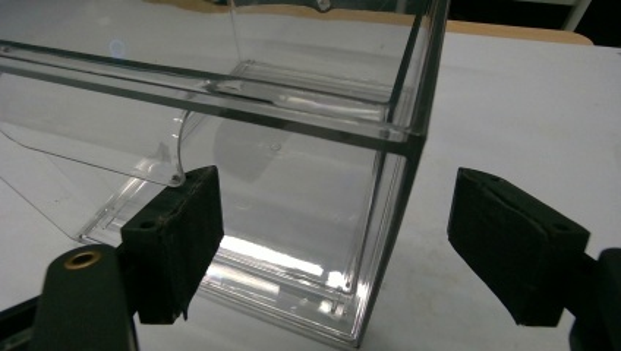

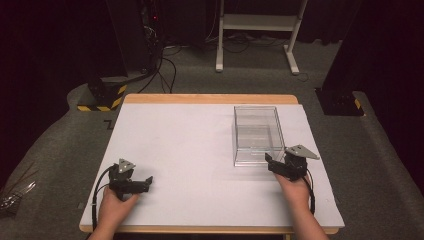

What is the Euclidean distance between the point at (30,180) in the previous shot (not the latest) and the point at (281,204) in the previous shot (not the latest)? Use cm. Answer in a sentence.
Measured point to point, the point at (30,180) in the previous shot (not the latest) and the point at (281,204) in the previous shot (not the latest) are 11.6cm apart.
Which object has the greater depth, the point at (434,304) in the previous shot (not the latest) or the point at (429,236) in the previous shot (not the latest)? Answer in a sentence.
Of the two, the point at (434,304) in the previous shot (not the latest) and the point at (429,236) in the previous shot (not the latest), the farther is the point at (429,236) in the previous shot (not the latest).
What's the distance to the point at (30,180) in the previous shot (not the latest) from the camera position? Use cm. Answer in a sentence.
The point at (30,180) in the previous shot (not the latest) lies at roughly 13.8cm from the camera.
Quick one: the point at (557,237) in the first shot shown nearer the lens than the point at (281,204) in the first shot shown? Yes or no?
yes
